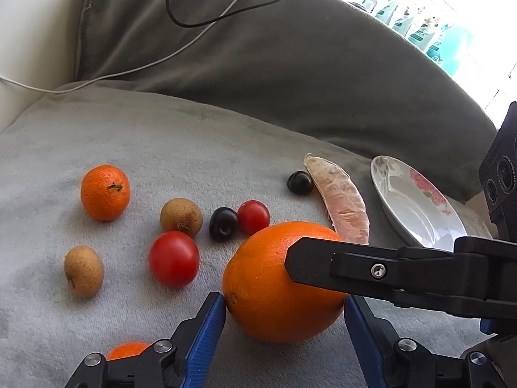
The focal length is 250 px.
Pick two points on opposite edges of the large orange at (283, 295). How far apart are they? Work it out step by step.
Real size ~ 5.8 cm
Endpoints: (277, 224), (288, 342)
Size in the image = sqrt((288 - 277)**2 + (342 - 224)**2) = 119 px
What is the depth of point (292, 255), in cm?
10.1
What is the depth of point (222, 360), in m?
0.121
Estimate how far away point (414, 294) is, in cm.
7.1
